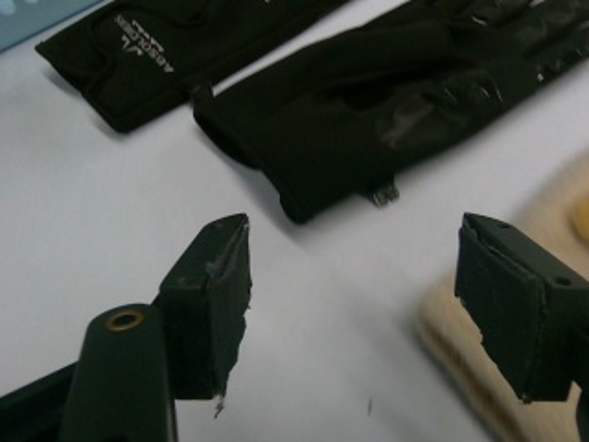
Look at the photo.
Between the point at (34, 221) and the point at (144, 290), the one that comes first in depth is the point at (144, 290).
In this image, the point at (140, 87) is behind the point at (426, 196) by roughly 4.1 centimetres.
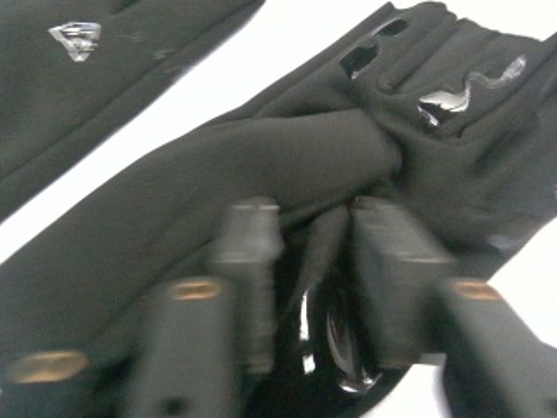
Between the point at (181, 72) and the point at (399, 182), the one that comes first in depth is the point at (399, 182).
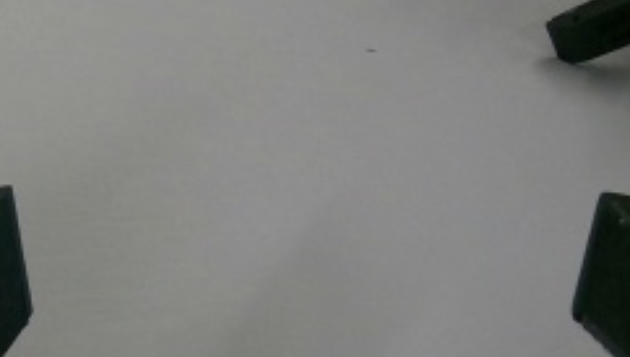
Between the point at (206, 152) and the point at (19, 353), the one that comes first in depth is the point at (19, 353).
